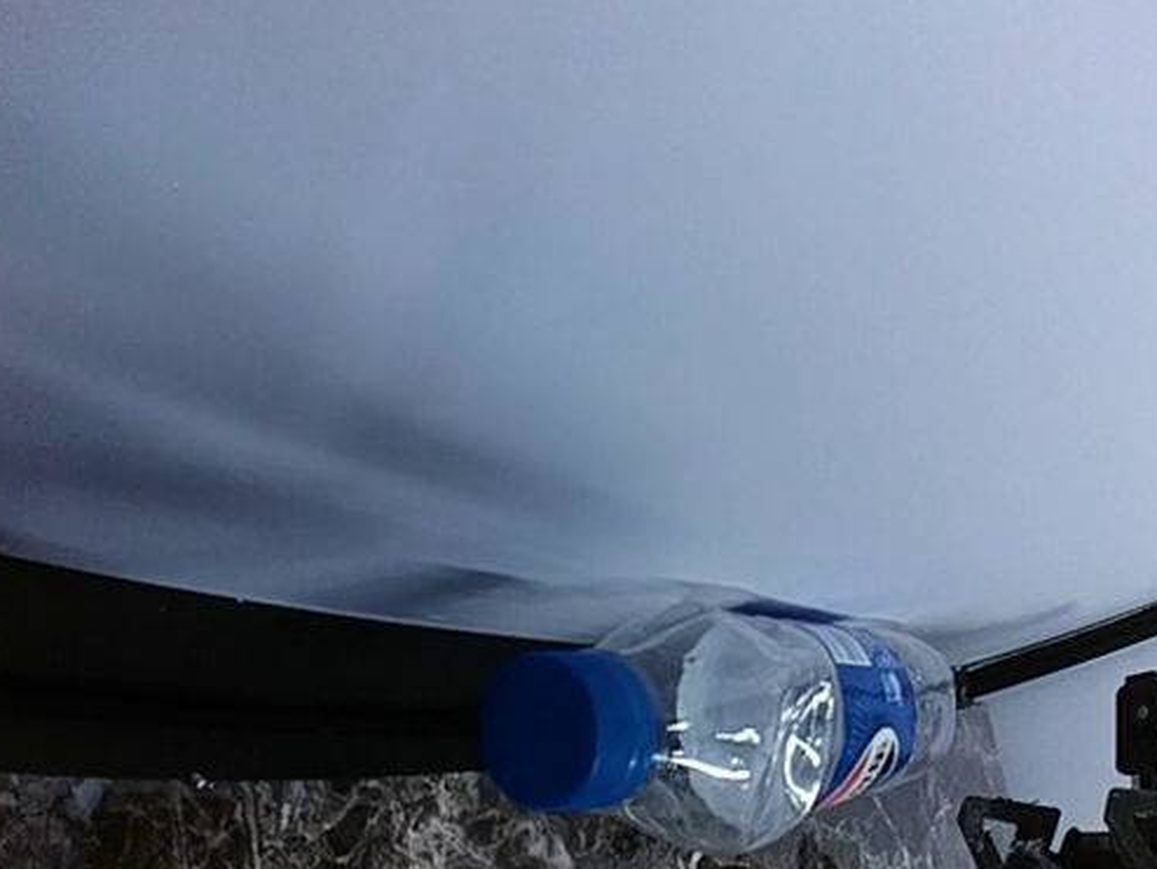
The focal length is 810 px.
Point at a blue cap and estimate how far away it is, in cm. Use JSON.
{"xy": [572, 724], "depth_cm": 13.5}
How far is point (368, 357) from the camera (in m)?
0.083
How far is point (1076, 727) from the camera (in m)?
0.723
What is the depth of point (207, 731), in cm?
11.6
